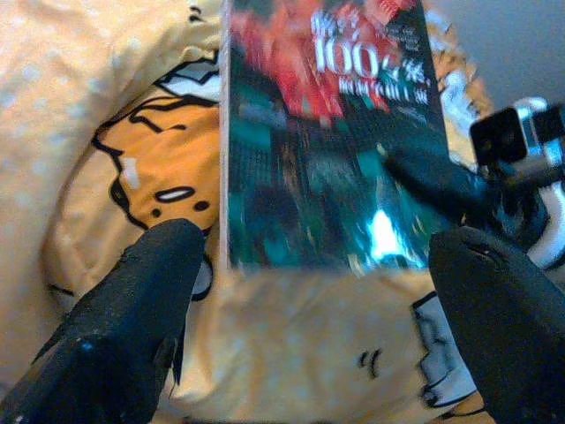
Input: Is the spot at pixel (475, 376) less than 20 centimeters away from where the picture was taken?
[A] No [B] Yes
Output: [B] Yes
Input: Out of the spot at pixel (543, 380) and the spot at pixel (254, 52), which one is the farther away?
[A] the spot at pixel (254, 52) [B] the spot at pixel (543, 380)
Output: [A] the spot at pixel (254, 52)
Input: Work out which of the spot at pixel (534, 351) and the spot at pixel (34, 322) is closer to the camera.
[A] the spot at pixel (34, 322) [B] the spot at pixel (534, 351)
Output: [B] the spot at pixel (534, 351)
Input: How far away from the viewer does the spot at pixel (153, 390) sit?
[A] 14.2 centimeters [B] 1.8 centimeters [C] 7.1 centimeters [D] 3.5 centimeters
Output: [C] 7.1 centimeters
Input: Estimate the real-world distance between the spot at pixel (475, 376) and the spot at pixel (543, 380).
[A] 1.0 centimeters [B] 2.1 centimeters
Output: [B] 2.1 centimeters
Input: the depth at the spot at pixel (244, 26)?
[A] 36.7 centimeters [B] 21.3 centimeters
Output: [B] 21.3 centimeters
